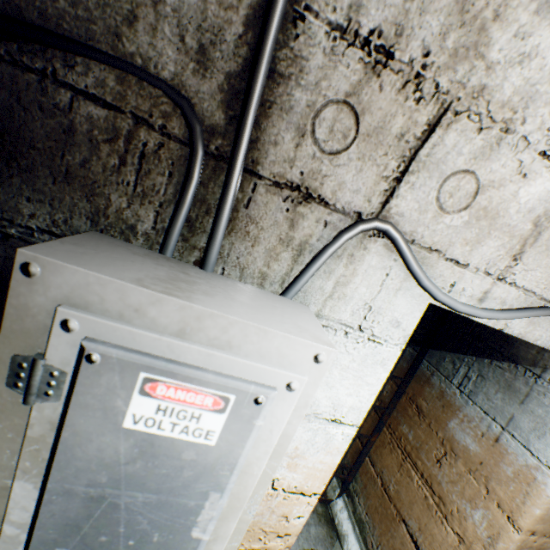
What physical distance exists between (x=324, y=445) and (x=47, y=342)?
93 centimetres

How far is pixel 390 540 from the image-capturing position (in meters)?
1.90

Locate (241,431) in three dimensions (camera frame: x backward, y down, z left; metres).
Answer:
(-0.55, 0.32, 0.07)

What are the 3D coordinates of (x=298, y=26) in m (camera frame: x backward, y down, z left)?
(-0.56, -0.51, -0.05)

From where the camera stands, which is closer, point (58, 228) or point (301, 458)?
point (58, 228)

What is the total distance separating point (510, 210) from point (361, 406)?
77 centimetres

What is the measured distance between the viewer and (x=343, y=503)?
240 centimetres

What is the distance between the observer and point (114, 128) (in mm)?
638

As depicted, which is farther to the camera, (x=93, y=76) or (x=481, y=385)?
(x=481, y=385)

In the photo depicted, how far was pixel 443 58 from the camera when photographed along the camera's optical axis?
59 cm

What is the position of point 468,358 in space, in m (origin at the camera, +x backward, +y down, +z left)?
(-1.83, 0.56, -1.29)

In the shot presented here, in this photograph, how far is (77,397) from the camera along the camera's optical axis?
1.60 feet

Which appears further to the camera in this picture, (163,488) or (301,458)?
(301,458)

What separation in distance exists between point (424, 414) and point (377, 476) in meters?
0.68

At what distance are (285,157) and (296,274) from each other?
32 cm

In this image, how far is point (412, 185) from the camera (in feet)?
2.41

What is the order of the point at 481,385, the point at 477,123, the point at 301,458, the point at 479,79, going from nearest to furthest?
the point at 479,79 → the point at 477,123 → the point at 301,458 → the point at 481,385

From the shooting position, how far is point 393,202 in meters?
0.75

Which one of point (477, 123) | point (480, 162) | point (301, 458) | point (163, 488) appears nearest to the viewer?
point (163, 488)

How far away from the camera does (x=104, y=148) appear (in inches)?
25.6

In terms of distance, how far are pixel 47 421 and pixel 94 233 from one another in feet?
1.29

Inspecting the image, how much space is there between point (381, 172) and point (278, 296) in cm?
42

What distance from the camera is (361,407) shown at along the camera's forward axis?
38.4 inches
